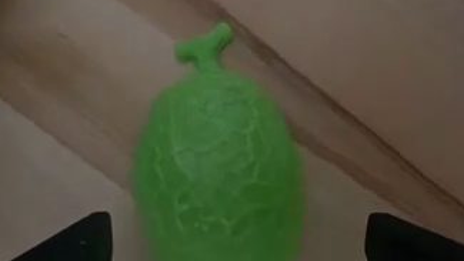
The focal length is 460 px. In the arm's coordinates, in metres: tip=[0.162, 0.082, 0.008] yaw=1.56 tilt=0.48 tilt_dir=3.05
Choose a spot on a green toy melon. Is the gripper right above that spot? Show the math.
Green toy melon: at (217, 167)
Going straight down, the gripper lands at: (238, 237)
Offset right in the picture ≈ -0.005 m
Offset up in the picture ≈ 0.017 m
Picture right, in the arm's axes = (cos(yaw), sin(yaw)) = (cos(1.56), sin(1.56)) = (0.011, 1.000)
Picture up, in the arm's axes = (-sin(yaw), cos(yaw)) = (-1.000, 0.011)
Move = offset right * picture right + offset up * picture up = -0.005 * (0.011, 1.000) + 0.017 * (-1.000, 0.011) = (-0.017, -0.005) m
Goal = tip + move = (0.162, 0.082) + (-0.017, -0.005) = (0.145, 0.077) m
Length of the move = sqrt((-0.017)^2 + (-0.005)^2) = 0.018 m
Lined up (within 0.02 m)? 0.018 < 0.02, so yes
